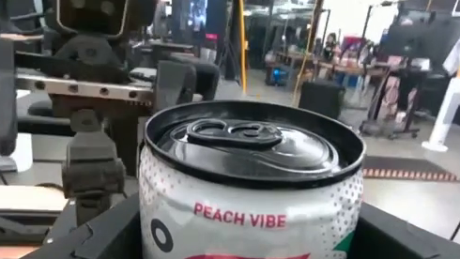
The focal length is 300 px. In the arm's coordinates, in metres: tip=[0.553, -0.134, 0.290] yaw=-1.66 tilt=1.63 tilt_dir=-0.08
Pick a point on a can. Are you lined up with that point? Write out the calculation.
Can: pixel (252, 180)
Where the gripper would land, going straight down: (239, 195)
Error right in the image ~ -0.005 m (measured parallel to the ground, though from here the point appears right of the landing spot)
Error up in the image ~ -0.044 m (measured parallel to the ground, though from here the point appears above the landing spot)
Image right, in the arm's axes = (cos(yaw), sin(yaw)) = (cos(-1.66), sin(-1.66)) = (-0.089, -0.996)
Image up, in the arm's axes = (-sin(yaw), cos(yaw)) = (0.996, -0.089)
Move = error right * image right + error up * image up = -0.005 * (-0.089, -0.996) + (-0.044) * (0.996, -0.089) = (-0.043, 0.009) m
New position = tip + move = (0.553, -0.134) + (-0.043, 0.009) = (0.510, -0.125) m
Length of the move = sqrt((-0.043)**2 + 0.009**2) = 0.044 m
Lined up (within 0.02 m)? 0.044 >= 0.02, so no
